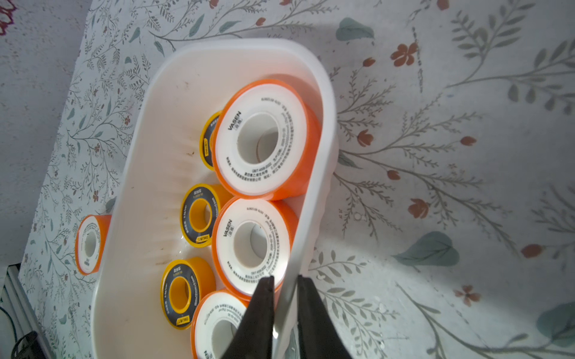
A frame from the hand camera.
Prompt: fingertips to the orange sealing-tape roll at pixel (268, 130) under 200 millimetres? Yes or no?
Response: Yes

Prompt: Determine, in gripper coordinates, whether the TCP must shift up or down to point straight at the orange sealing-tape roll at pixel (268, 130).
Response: Up

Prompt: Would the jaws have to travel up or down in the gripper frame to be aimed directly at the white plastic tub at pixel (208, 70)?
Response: Up

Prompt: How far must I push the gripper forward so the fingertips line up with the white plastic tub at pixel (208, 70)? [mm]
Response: 114 millimetres

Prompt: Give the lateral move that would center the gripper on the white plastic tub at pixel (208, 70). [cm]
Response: Left by 6 centimetres

